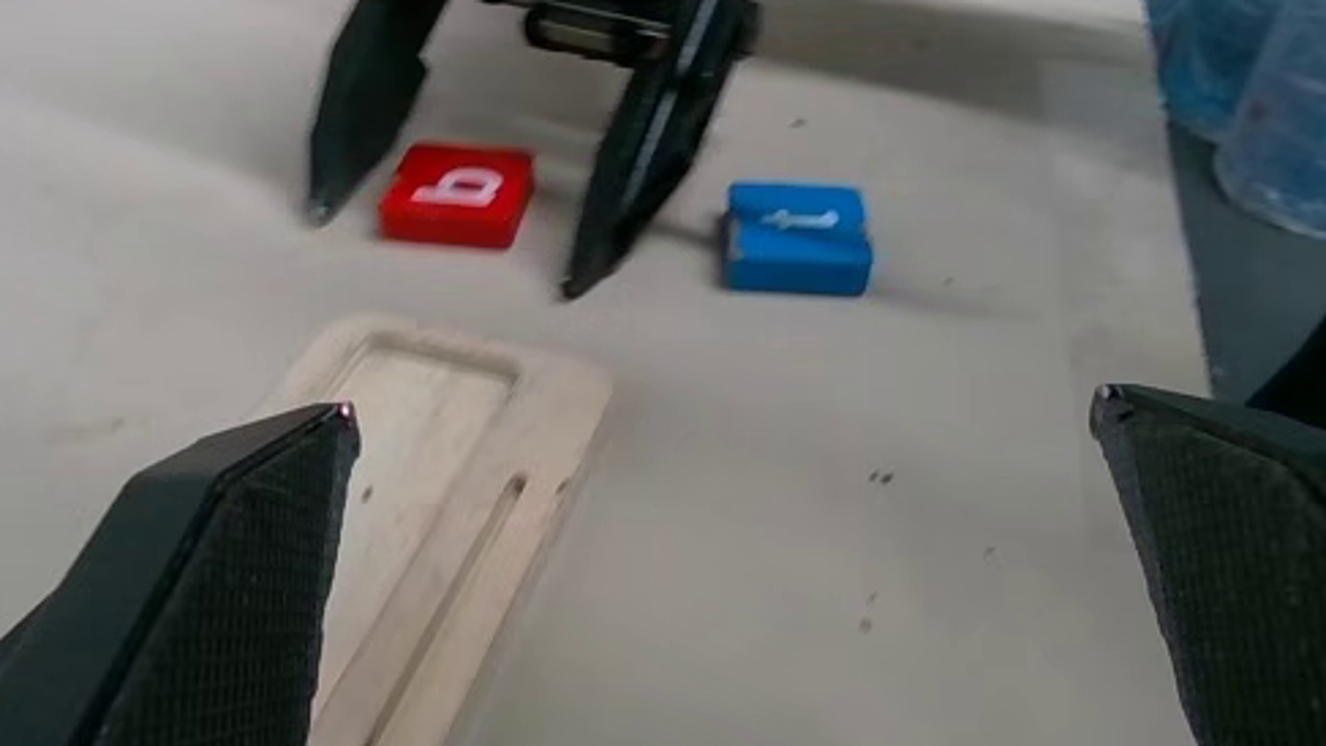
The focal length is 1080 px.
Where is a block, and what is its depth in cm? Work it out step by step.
Pixel: (456, 194)
Endpoints: (389, 188), (530, 201)
Apparent size = √((530 - 389)² + (201 - 188)²) = 142 px
Actual size ≈ 3.2 cm
Depth = focal length × actual size / apparent size = 1080 × 3.2 / 142 = 24.3 cm
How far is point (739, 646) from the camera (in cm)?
16.7
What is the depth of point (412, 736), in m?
0.152
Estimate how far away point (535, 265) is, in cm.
23.9
